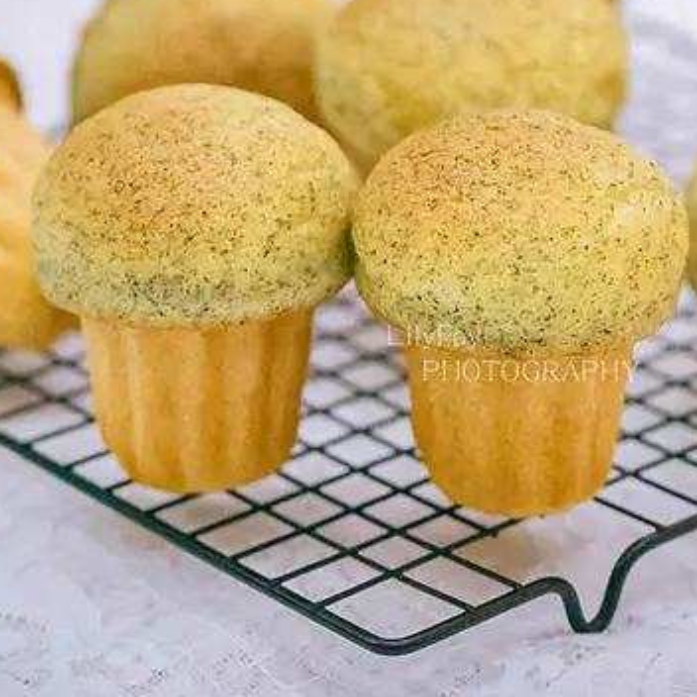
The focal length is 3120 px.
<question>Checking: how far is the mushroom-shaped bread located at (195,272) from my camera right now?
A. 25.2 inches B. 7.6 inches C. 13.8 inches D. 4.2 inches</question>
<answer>A.</answer>
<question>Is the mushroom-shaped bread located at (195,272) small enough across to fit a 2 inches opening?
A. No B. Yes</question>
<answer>A.</answer>
